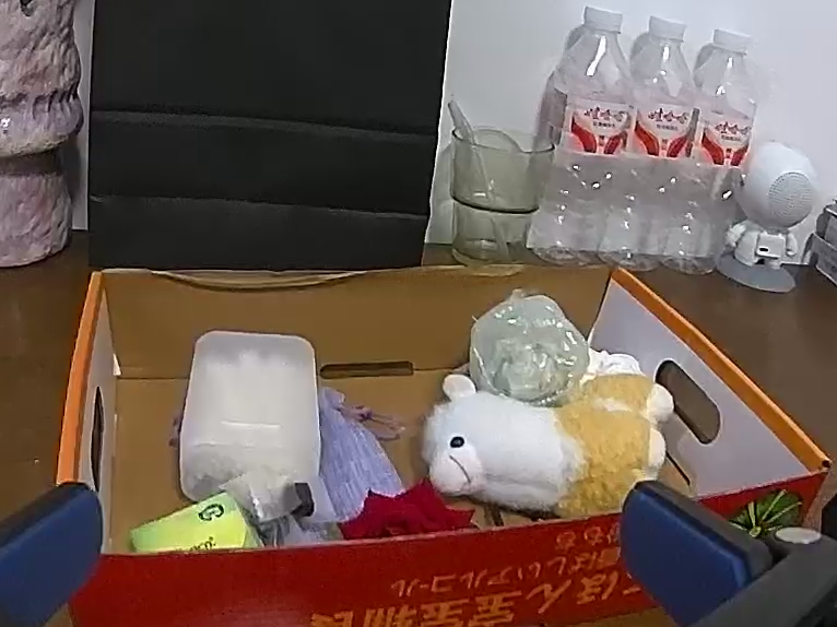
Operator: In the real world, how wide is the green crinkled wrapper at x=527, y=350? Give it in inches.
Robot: 2.6
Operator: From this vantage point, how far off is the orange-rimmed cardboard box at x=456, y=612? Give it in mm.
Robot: 300
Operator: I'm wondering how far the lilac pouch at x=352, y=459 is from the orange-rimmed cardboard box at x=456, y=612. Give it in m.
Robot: 0.111
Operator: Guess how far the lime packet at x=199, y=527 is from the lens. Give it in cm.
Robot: 32.8
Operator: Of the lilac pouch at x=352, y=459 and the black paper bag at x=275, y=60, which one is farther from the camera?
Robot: black paper bag
